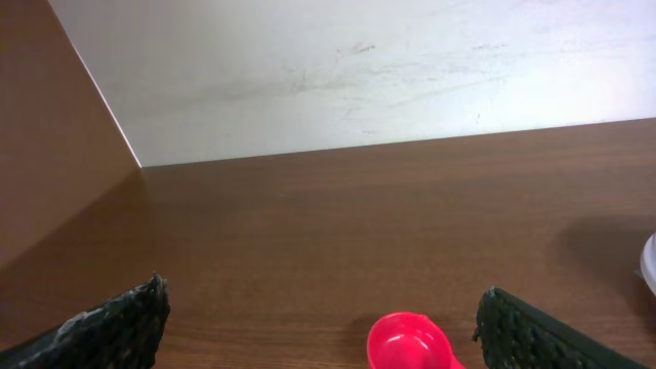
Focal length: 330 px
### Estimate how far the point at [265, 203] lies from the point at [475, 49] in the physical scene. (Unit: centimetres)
approximately 40.3 cm

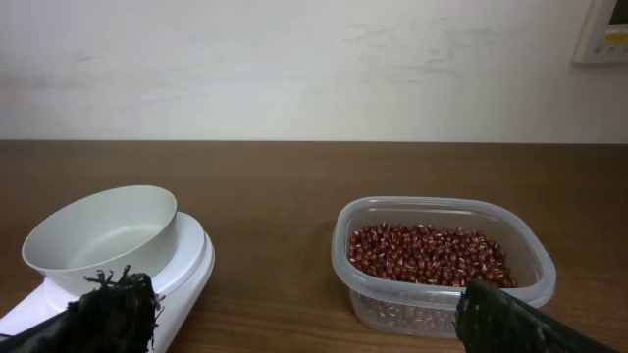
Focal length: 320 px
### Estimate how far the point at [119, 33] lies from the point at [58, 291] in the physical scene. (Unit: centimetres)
approximately 49.5 cm

